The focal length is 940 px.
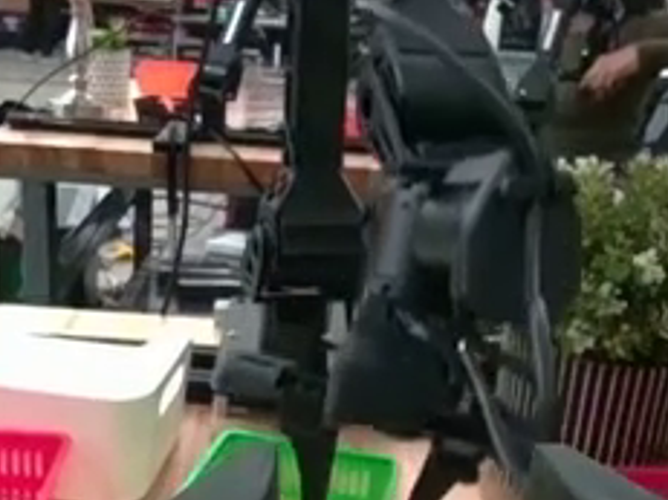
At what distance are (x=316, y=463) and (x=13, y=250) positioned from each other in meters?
1.648

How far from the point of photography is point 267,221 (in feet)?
2.386

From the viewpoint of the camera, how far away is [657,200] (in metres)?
0.582

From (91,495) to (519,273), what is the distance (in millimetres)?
328

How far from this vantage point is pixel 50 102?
2.077 m

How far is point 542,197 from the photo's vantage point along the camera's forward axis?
43.1cm

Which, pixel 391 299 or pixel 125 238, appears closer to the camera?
pixel 391 299

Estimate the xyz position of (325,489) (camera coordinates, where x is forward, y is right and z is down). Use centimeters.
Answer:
(56.9, -0.5, 14.9)

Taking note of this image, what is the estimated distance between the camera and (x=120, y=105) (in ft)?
7.196

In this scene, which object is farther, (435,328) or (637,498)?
(435,328)

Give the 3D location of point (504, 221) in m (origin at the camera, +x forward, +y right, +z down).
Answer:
(0.421, 0.076, -0.012)

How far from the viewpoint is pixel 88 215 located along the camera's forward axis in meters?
2.284

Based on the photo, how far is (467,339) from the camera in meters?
0.435

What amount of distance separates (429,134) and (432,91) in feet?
0.066

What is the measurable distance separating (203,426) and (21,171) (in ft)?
4.145

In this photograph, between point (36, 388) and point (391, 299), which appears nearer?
point (391, 299)

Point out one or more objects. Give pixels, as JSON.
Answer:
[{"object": "person", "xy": [626, 39]}]

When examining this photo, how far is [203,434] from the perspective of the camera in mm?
693
